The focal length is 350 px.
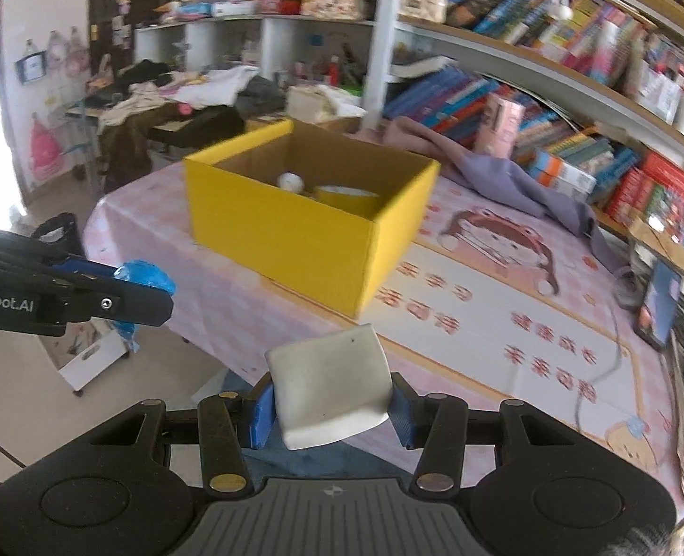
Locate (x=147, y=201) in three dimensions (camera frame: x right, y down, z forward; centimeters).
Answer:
(-30.5, -12.4, 49.0)

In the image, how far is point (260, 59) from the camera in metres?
0.927

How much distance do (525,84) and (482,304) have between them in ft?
2.305

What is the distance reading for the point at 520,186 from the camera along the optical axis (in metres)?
0.637

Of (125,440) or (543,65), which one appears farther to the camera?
(543,65)

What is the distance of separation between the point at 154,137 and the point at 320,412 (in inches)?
35.77

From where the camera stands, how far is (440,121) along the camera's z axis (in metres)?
0.789

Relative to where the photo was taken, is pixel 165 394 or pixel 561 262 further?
pixel 165 394

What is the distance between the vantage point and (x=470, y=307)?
1.316 ft

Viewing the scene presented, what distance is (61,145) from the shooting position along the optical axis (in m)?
1.791

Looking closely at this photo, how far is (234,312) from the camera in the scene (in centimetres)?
40.2

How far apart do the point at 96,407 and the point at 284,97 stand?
111.8 centimetres

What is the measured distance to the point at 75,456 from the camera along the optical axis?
0.160 feet

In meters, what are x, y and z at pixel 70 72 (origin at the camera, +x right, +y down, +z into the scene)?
(-1.858, -1.476, 1.582)

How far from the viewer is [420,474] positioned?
57 millimetres

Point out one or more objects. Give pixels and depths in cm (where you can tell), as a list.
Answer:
- off-white block (329, 389): 12.2 cm
- white cable (617, 354)

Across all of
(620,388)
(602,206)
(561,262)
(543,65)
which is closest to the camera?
(620,388)

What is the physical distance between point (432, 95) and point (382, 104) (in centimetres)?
12.6
